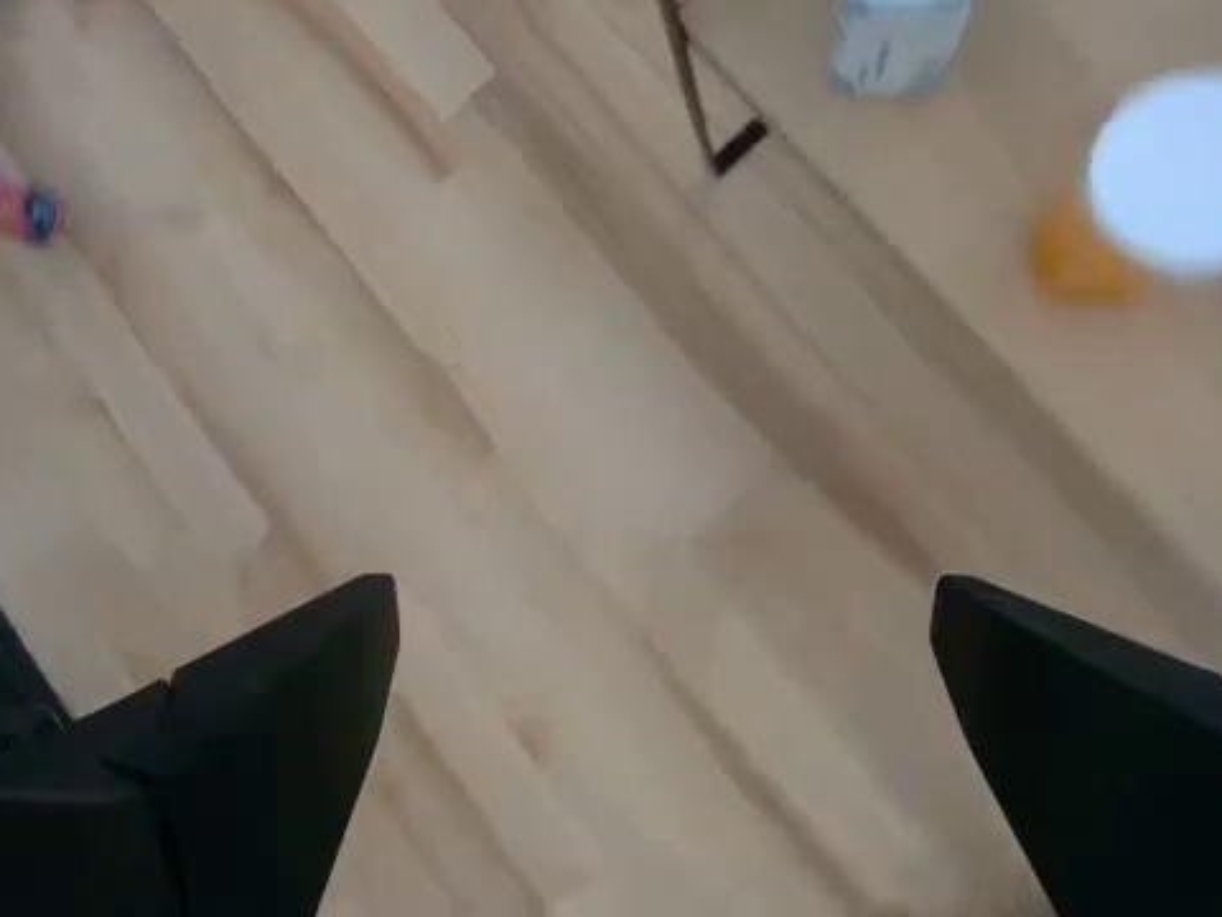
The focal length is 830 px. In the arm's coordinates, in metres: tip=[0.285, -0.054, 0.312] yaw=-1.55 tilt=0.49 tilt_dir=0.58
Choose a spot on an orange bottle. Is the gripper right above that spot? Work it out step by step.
Orange bottle: at (1190, 177)
Where the gripper would land: (794, 533)
Offset right in the image ≈ 0.102 m
Offset up in the image ≈ 0.090 m
Image right, in the arm's axes = (cos(yaw), sin(yaw)) = (cos(-1.55), sin(-1.55)) = (0.021, -1.000)
Image up, in the arm's axes = (-sin(yaw), cos(yaw)) = (1.000, 0.021)
Move = offset right × image right + offset up × image up = 0.102 × (0.021, -1.000) + 0.090 × (1.000, 0.021) = (0.092, -0.100) m
New position = tip + move = (0.285, -0.054) + (0.092, -0.100) = (0.377, -0.154) m
Distance to move = √(0.092² + (-0.100)²) = 0.136 m
Lined up (within 0.02 m)? 0.136 ≥ 0.02, so no
